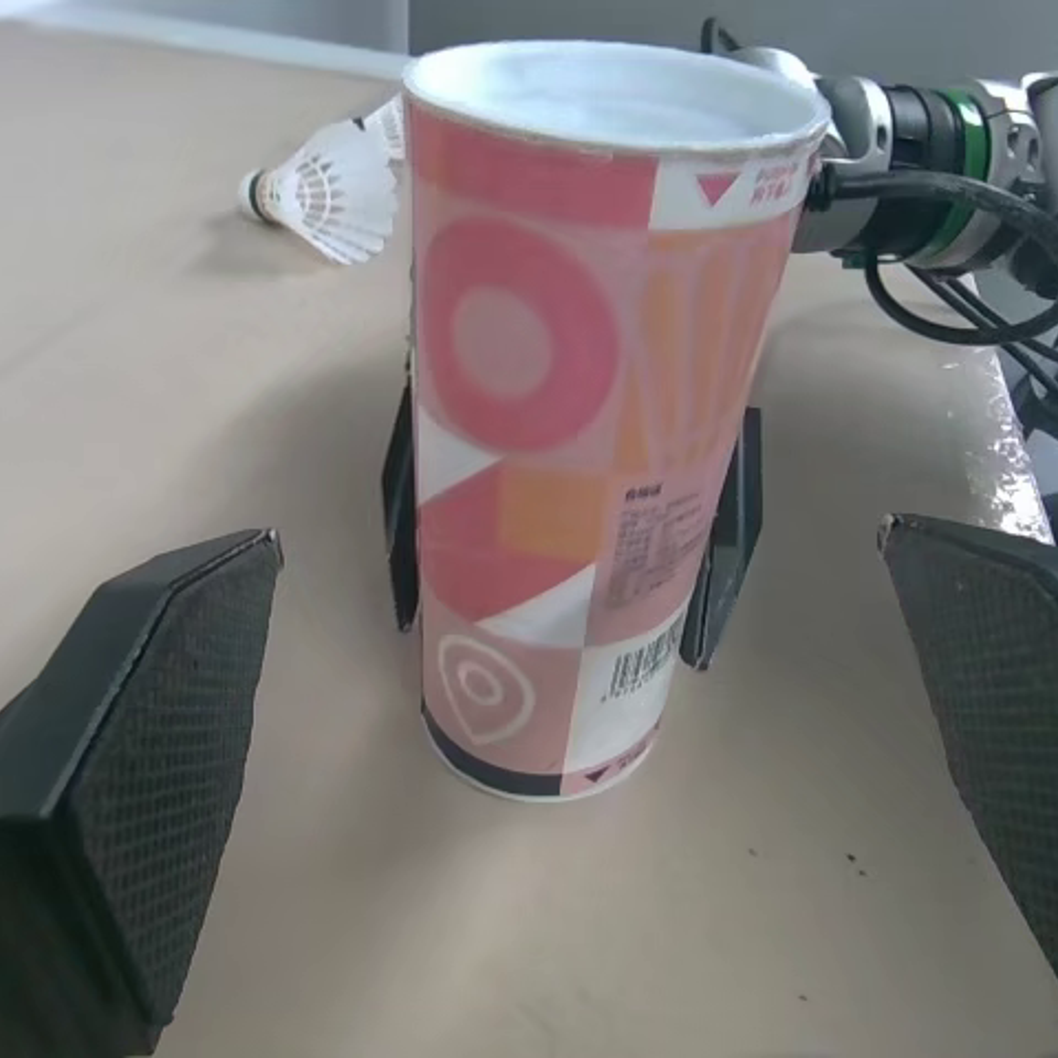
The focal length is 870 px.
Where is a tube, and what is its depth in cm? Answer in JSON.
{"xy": [585, 439], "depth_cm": 14.4}
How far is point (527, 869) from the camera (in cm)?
19.1
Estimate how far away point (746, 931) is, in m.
0.183
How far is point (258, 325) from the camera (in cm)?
38.0
